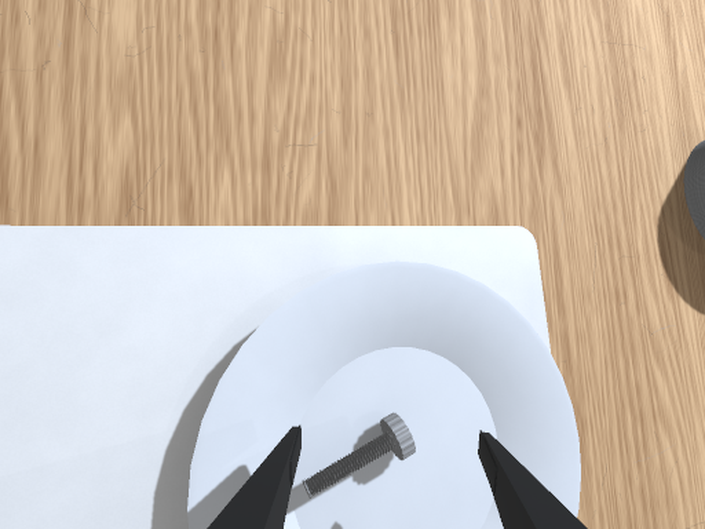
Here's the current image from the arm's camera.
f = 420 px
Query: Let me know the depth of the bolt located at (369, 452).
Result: Its depth is about 182 mm.
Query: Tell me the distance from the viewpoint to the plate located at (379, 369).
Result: It's about 202 mm away.
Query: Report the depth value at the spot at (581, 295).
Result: The depth is 251 mm.
